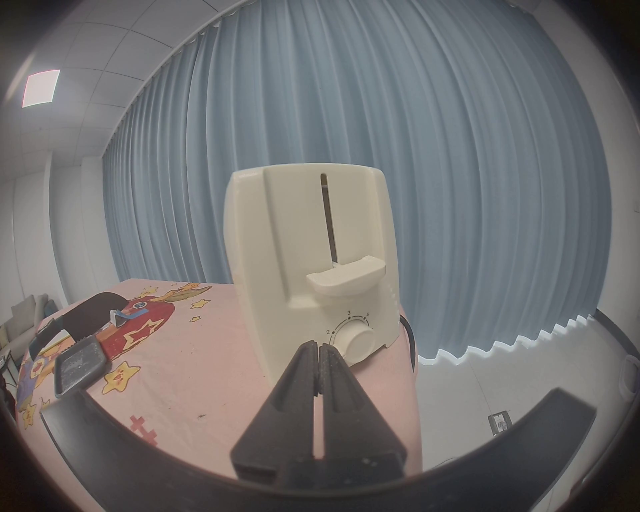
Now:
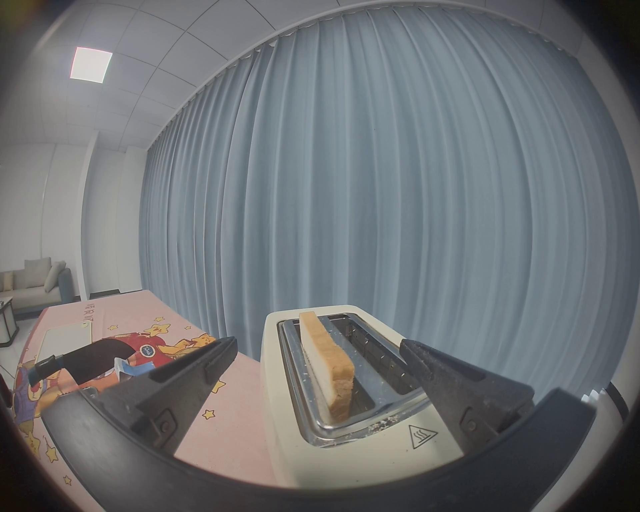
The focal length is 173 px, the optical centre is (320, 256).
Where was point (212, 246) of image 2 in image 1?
[185, 227]
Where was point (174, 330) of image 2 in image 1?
[162, 288]
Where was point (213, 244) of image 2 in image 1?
[185, 224]
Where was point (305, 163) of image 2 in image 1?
[259, 128]
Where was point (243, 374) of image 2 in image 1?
[224, 292]
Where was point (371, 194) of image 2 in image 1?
[322, 144]
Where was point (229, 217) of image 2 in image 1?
[196, 194]
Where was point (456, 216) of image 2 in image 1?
[401, 151]
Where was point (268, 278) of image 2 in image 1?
hidden
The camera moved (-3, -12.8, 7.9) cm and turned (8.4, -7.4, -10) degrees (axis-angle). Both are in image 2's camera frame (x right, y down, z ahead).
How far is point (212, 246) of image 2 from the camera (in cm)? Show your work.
In image 1: (185, 227)
Lens distortion: too large to triangulate
Depth ≈ 109.4 cm
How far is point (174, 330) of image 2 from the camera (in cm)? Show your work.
In image 1: (162, 288)
Lens distortion: too large to triangulate
Depth ≈ 37.7 cm
